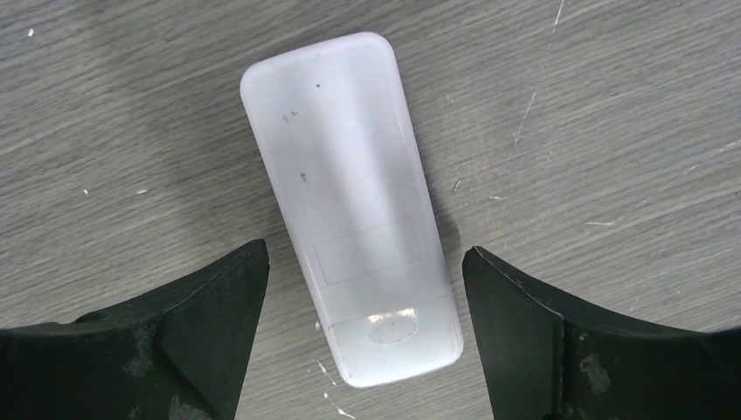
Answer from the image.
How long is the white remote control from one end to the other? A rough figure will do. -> 132 mm
